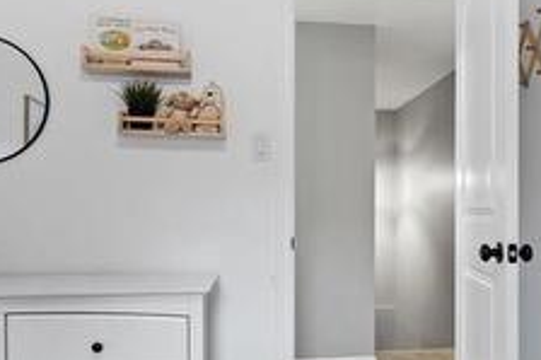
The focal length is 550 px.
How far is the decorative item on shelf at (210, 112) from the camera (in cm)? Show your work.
Edges: (211, 82), (210, 135)
Actual size ≈ 21.2 cm
Size in pixels = √((211 − 210)² + (135 − 82)²) = 53 px
Depth = focal length × actual size ÷ size in pixels = 550 × 21.2 ÷ 53 = 220.0 cm
